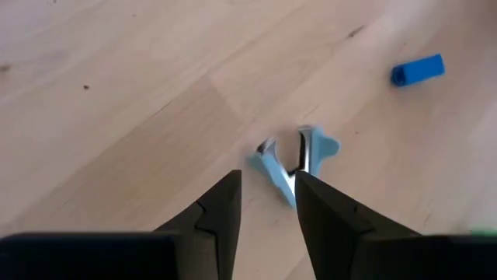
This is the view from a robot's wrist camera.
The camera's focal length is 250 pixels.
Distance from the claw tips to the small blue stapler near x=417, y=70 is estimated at 0.169 metres.
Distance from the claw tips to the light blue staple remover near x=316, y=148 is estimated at 0.077 metres.
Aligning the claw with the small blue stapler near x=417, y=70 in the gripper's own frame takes 0.123 metres right and 0.039 metres up.
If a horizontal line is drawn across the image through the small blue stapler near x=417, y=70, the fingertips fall below it.
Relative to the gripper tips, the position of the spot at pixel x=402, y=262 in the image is lower.
